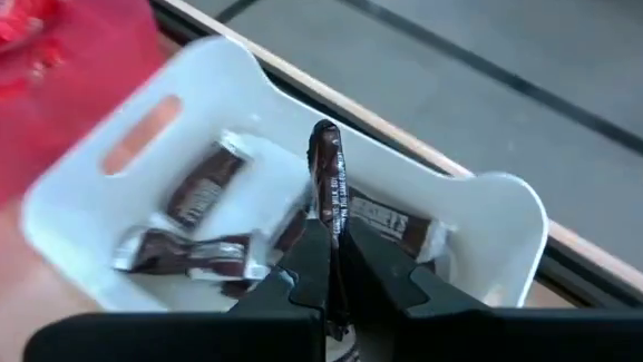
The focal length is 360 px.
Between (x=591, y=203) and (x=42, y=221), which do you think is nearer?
(x=42, y=221)

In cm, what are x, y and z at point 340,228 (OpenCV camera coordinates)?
(0.5, 1.3, 10.1)

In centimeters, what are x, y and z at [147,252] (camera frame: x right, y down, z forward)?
(-9.8, 4.0, 20.0)

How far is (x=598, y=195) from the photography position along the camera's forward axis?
1202 mm

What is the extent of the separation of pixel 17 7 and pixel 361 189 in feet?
1.083

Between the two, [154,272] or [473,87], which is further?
[473,87]

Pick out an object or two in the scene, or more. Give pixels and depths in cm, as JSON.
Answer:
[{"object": "dark mini bar", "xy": [328, 185], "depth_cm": 11.1}]

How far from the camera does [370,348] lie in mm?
78

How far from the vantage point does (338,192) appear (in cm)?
11.0

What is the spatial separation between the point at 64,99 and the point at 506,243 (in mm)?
264

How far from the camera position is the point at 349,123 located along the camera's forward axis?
0.247 metres

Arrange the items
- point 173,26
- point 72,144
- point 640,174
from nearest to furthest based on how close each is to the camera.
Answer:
1. point 72,144
2. point 173,26
3. point 640,174

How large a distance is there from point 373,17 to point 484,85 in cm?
55.5

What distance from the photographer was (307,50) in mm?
1479

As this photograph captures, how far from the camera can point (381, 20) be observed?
157.0 centimetres

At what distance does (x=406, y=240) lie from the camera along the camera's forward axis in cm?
20.6

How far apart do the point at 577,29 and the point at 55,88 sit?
75.90 inches

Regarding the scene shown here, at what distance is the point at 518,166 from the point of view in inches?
49.12
